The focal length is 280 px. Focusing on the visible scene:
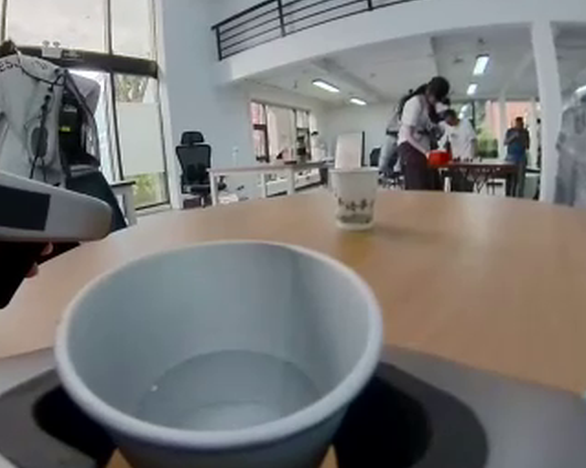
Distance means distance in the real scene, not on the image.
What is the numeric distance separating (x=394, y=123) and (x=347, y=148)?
4.971 m

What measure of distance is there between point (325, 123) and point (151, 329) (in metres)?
7.744

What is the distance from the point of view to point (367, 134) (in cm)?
694.5

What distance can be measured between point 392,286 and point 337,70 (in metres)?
5.541

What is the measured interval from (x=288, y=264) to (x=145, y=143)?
492.9 centimetres

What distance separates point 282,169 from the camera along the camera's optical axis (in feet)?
7.253

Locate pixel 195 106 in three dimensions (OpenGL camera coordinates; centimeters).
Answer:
(-169.4, 229.6, -439.9)

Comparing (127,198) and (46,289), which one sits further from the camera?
(127,198)

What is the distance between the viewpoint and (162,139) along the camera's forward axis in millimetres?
4294

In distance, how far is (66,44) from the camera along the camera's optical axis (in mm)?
2568

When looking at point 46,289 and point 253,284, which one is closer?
point 253,284

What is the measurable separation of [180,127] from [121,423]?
4.950 metres

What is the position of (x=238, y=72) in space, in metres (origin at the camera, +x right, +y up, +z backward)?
(-0.893, 2.986, -4.501)

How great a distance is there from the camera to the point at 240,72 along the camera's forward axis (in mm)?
4478

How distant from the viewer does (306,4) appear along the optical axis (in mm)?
3611

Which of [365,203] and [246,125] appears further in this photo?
[246,125]

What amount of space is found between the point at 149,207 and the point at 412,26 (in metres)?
4.882

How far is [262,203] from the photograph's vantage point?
0.650 metres

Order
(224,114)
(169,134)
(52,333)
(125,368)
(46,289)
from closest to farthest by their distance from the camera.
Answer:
(125,368), (52,333), (46,289), (169,134), (224,114)

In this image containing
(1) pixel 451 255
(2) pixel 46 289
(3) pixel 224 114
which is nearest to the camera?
(2) pixel 46 289

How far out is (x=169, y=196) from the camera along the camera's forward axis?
4.619m

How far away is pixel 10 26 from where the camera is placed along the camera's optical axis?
181.5 cm

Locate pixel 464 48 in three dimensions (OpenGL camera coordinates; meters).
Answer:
(2.677, 2.603, -3.405)
